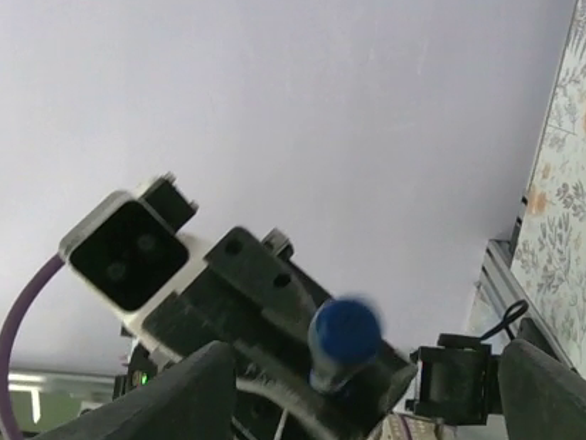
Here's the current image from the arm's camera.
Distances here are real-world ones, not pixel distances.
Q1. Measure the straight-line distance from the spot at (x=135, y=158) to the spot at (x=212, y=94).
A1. 0.138 m

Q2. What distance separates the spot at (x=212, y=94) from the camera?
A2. 0.832 m

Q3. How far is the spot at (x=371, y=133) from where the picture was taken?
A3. 0.839 m

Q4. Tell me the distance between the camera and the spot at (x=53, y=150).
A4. 0.869 m

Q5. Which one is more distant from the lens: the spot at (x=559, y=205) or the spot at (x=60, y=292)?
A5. the spot at (x=60, y=292)

